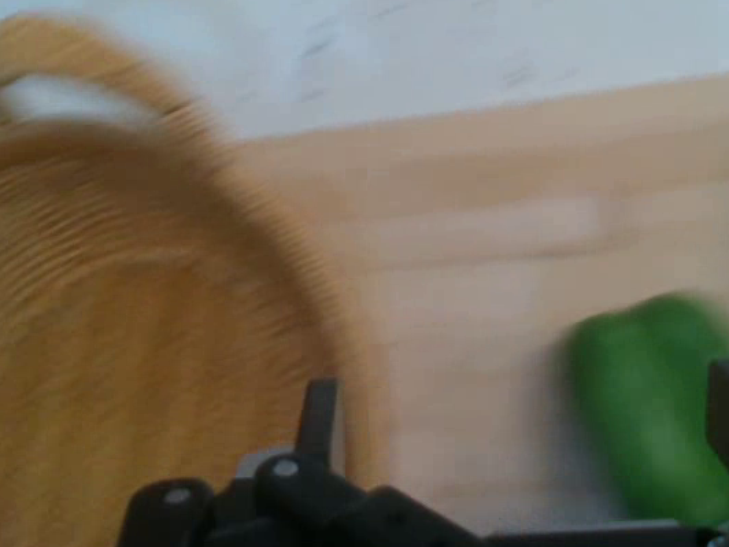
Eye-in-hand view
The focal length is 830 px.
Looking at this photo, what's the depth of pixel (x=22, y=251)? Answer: 37.9 cm
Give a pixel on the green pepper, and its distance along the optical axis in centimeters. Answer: (x=657, y=406), 26.4 cm
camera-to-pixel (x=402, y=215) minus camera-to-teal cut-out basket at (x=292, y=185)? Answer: The camera can't see the teal cut-out basket from here.
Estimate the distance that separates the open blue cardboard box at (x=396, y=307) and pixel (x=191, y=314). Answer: I can't answer that: there isn't an open blue cardboard box in the photo.
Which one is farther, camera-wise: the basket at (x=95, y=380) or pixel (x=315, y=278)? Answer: the basket at (x=95, y=380)
